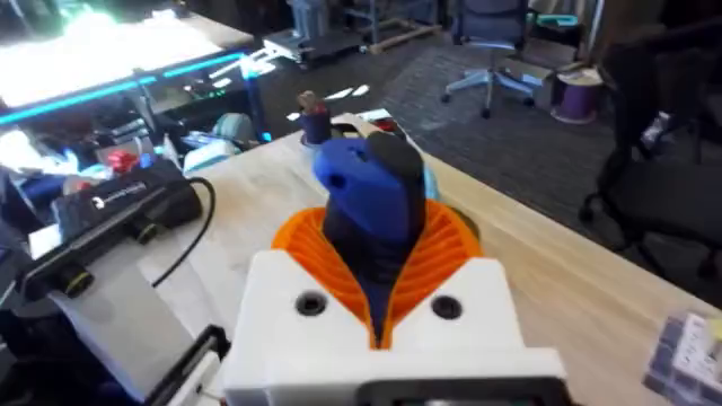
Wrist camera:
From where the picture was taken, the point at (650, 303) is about 57.9 cm away.
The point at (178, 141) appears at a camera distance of 174.3 cm.
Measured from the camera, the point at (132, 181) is 91.1 cm away.
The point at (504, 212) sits 76.4 cm from the camera.
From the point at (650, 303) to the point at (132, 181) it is 99.2 cm.
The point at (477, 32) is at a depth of 276.3 cm.
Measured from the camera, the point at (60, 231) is 77.0 cm away.
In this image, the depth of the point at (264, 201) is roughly 84.4 cm.
